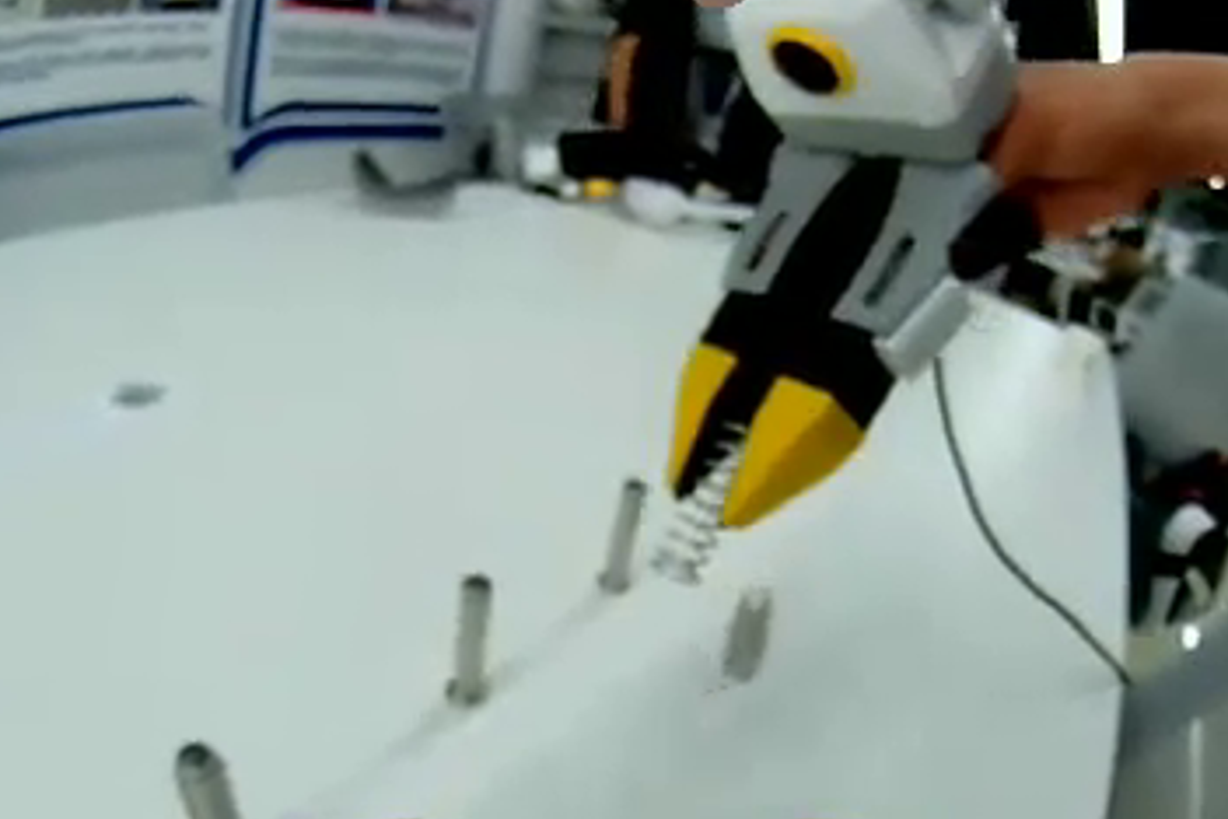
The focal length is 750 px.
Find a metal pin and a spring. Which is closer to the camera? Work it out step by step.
Metal pin: at (208, 792), depth ≈ 16.9 cm
Spring: at (690, 540), depth ≈ 22.6 cm
Comparison: 16.9 < 22.6
Closer to the camera: metal pin
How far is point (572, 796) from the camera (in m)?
0.251
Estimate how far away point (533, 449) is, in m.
0.468
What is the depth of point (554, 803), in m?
0.247
